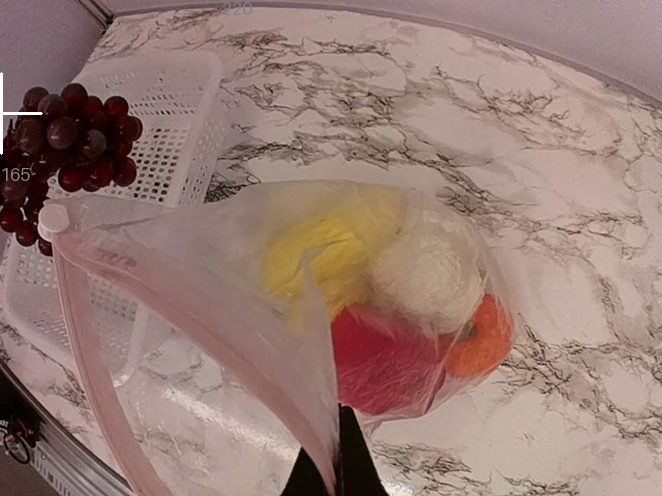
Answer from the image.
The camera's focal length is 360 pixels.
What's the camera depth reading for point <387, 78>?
I'd estimate 38.9 cm.

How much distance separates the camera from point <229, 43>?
Point <229, 43> sits about 45.2 cm away.

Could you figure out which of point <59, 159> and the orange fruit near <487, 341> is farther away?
The orange fruit near <487, 341>.

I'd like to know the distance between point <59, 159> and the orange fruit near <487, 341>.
About 34.4 cm apart.

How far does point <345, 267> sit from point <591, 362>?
Around 28.0 cm.

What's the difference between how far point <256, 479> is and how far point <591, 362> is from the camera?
4.4 cm behind.

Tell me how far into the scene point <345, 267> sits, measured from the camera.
Its depth is about 27.2 cm.

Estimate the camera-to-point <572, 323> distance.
Roughly 29.6 cm from the viewpoint.

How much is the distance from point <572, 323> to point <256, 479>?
I get 37.0 cm.

